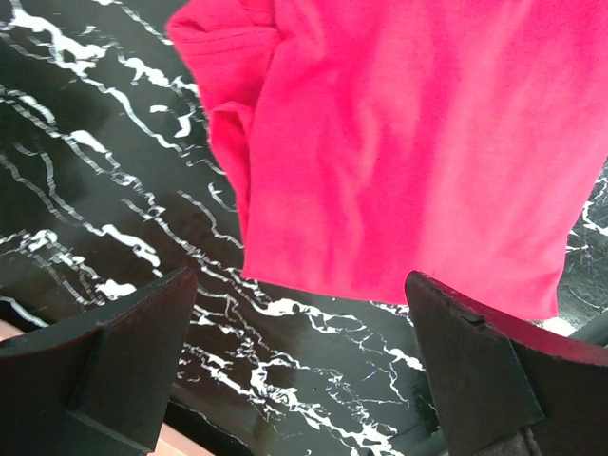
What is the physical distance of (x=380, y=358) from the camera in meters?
0.296

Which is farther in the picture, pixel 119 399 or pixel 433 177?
pixel 433 177

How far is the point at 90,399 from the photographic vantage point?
77 millimetres

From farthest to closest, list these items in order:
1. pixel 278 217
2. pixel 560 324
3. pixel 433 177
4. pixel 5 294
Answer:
pixel 5 294
pixel 560 324
pixel 278 217
pixel 433 177

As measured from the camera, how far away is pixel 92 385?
3.07 inches

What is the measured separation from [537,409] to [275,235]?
0.186m

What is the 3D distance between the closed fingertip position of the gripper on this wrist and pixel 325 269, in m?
0.100

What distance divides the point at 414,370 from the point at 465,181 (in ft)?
0.556

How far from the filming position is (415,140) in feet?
0.635

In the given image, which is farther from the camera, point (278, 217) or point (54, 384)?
point (278, 217)

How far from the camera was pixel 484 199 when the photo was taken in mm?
199

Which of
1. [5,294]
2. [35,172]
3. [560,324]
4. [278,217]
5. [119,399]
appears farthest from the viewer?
[5,294]

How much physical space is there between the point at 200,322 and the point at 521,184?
0.842 ft

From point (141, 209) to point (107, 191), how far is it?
1.13 inches

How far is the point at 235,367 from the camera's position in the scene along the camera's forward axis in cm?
32.7

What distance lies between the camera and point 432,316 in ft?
0.403

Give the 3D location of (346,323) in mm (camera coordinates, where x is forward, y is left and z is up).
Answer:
(289, -32, -72)

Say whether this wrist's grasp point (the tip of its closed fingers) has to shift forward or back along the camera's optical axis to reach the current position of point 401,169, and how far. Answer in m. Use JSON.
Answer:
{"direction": "forward", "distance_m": 0.053}

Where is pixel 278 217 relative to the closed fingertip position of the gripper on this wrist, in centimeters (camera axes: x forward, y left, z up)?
(8.4, 1.5, 2.8)

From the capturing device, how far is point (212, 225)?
0.275 metres

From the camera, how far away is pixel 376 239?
0.225 metres

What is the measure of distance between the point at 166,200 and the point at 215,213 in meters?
0.038

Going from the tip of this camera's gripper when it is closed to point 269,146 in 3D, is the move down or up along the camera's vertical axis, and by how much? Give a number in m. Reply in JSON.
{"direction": "up", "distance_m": 0.067}

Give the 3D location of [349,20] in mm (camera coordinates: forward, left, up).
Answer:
(187, -22, 107)

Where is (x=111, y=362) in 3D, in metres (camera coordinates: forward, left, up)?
(0.086, 0.045, -0.031)

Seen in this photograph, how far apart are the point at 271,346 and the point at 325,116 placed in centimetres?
19.7
